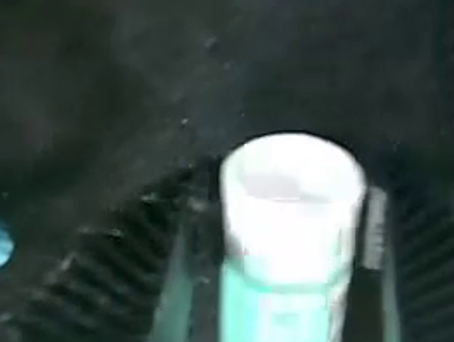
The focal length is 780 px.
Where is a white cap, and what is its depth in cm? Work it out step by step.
Location: (293, 188)
Opposite edges: (292, 134), (292, 283)
Size in the image = 283 − 134 = 149 px
Physical size ≈ 2.3 cm
Distance from the camera = focal length × physical size ÷ size in the image = 780 × 2.3 ÷ 149 = 12.0 cm
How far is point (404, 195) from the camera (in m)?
0.121
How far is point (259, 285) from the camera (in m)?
0.119
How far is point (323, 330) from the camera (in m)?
0.124
